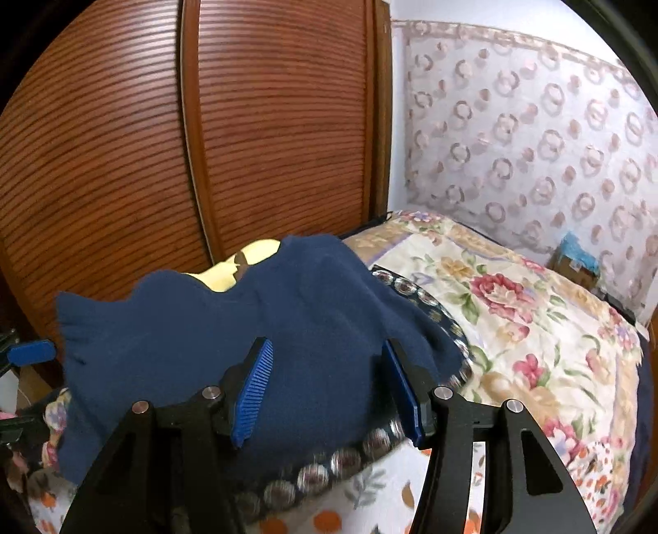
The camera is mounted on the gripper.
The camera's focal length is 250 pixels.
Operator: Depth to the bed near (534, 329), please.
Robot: 562 mm
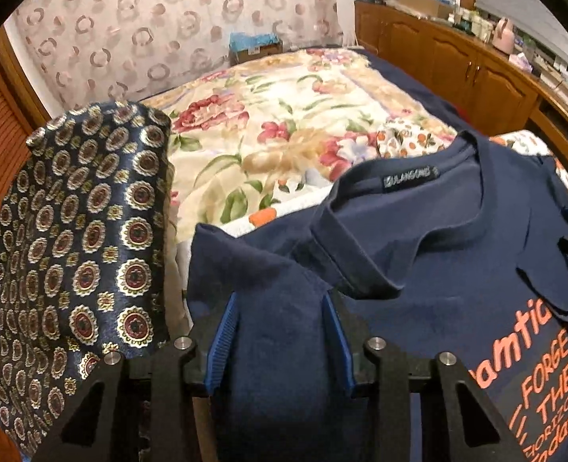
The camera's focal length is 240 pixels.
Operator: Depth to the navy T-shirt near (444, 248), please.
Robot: 138 mm
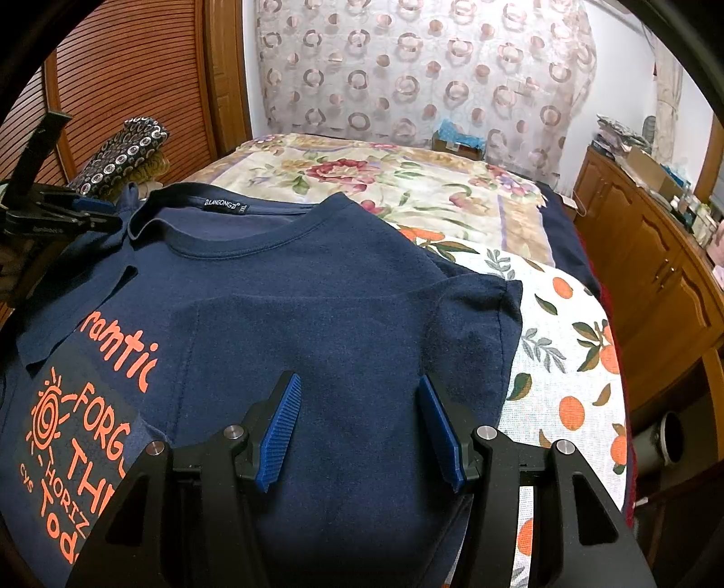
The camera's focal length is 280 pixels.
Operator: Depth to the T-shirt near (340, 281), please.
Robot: 160 mm
